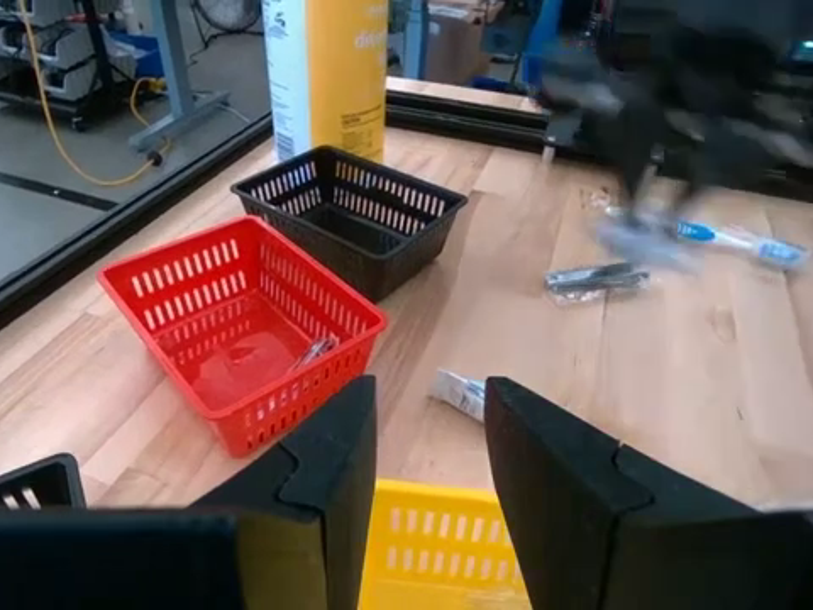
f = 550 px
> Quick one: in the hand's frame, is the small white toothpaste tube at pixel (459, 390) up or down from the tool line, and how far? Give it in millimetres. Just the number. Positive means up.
-96
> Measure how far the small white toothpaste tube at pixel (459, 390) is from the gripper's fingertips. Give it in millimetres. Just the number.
210
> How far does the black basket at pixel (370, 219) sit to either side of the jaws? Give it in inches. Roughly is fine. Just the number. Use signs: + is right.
-1
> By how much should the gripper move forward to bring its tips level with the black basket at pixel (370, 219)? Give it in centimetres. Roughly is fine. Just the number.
39
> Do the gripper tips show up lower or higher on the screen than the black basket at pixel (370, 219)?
lower
